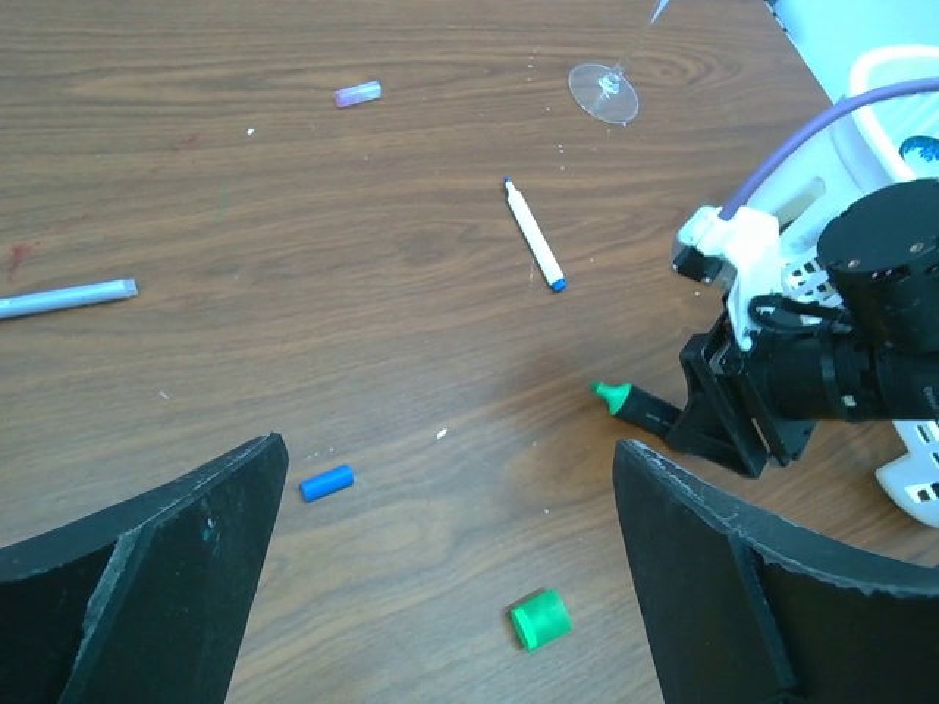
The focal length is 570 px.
1. When passing the blue cap at (341, 477) over to the small green plastic cap at (543, 619), does the object travel leftward in the photo?
No.
2. Would moving the small green plastic cap at (543, 619) leftward in the camera view bring it horizontally closer to the blue cap at (341, 477)?
Yes.
3. If the photo is revealed on screen with a downward wipe, which of the blue cap at (341, 477) or the small green plastic cap at (543, 619) shows up first?
The blue cap.
